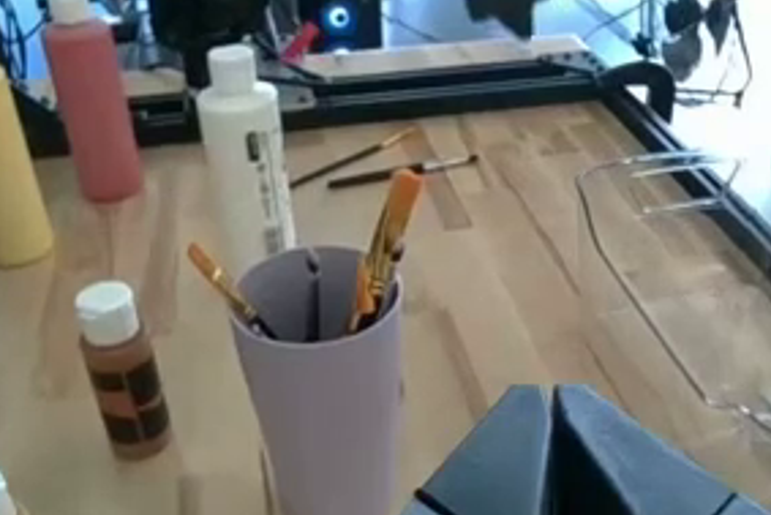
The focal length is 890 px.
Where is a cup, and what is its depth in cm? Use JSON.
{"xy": [320, 382], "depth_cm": 37.7}
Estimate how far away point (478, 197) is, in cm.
71.7
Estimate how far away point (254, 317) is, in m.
0.395
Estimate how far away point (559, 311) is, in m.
0.595
